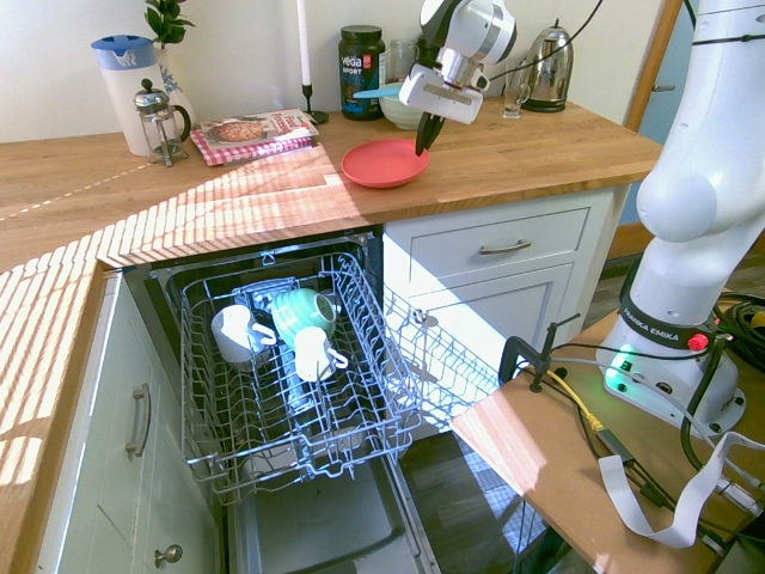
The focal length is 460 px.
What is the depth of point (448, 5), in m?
0.759
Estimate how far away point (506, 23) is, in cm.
81.1
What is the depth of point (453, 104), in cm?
99.7
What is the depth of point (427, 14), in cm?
79.6
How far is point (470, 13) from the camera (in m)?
0.787
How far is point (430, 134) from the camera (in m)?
1.026
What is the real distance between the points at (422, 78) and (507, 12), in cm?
18.9
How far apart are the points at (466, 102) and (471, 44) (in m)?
0.193
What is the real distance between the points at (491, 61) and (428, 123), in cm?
18.9
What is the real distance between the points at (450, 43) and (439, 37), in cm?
2.5
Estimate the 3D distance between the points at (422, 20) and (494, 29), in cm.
12.6
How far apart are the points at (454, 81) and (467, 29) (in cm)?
15.4
